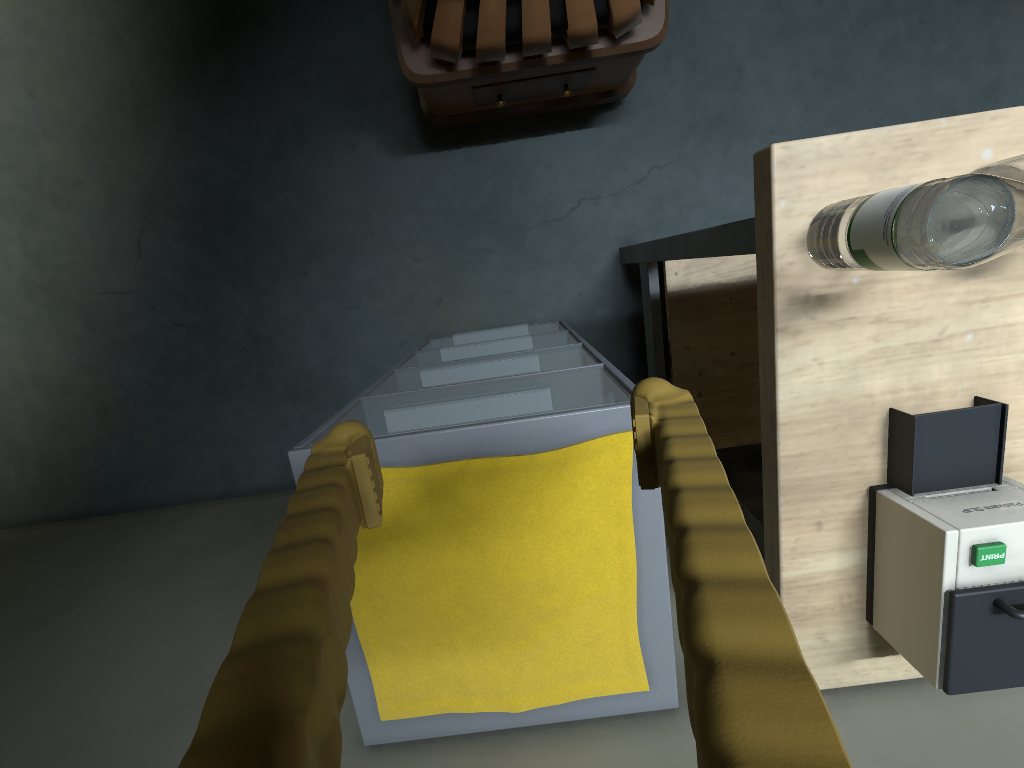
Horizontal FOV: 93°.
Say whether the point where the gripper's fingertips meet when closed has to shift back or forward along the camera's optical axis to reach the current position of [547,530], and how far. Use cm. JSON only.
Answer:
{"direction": "forward", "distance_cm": 29.6}

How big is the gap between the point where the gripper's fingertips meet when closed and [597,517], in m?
0.33

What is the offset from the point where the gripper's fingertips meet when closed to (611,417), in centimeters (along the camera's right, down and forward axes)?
(10.7, 0.8, 27.2)

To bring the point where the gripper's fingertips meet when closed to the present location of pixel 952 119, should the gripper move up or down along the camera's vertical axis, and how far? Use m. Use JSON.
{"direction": "up", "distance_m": 0.269}

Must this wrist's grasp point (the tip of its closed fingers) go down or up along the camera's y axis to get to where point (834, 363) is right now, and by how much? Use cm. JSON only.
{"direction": "up", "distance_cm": 4.8}

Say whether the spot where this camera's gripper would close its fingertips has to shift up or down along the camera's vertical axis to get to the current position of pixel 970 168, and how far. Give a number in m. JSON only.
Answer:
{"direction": "up", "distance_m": 0.228}

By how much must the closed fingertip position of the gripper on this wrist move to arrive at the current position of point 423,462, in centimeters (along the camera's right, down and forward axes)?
(-9.0, 5.6, 28.2)

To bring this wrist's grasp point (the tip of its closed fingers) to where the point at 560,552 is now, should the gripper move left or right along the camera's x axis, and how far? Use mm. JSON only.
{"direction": "right", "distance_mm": 57}

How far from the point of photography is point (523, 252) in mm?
1317

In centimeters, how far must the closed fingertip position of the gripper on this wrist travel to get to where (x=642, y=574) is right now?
39.5

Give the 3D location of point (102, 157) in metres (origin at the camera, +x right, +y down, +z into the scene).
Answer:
(-1.062, -0.587, 1.257)

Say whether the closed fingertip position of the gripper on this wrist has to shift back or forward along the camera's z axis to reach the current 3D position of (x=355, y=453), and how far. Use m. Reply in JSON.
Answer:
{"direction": "back", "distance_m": 0.038}

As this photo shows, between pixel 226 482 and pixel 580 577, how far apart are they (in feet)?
4.32

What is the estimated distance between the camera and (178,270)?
132.2 cm

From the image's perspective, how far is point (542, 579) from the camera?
0.54 m

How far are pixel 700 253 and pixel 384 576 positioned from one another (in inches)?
25.57

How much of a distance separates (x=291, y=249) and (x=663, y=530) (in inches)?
47.62

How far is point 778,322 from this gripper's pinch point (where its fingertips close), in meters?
0.38

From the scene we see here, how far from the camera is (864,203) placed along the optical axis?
395 mm

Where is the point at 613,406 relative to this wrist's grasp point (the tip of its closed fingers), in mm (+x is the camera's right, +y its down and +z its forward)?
(109, -4, 271)
